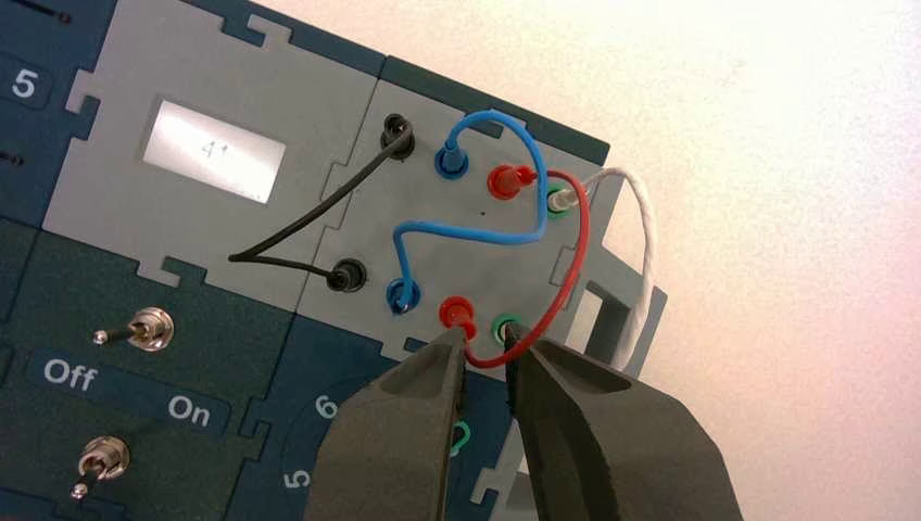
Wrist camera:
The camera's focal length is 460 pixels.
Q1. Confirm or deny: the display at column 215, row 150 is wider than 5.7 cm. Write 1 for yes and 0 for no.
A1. 0

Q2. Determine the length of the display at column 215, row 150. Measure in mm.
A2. 52 mm

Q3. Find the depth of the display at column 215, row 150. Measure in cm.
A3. 18.4 cm

